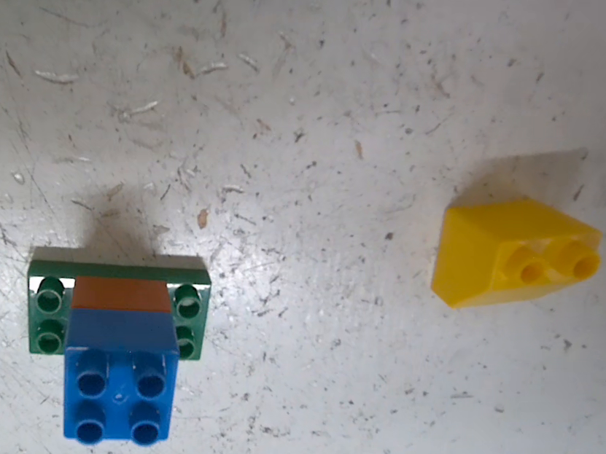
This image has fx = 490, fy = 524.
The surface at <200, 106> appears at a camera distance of 6.0 inches.
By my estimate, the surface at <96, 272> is 5.9 inches from the camera.
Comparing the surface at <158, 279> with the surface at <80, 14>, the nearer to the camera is the surface at <80, 14>.
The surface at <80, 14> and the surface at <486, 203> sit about 5.8 inches from each other.
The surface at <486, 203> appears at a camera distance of 7.9 inches.
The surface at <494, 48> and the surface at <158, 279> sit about 4.8 inches from each other.
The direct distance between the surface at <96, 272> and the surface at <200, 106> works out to 2.4 inches.
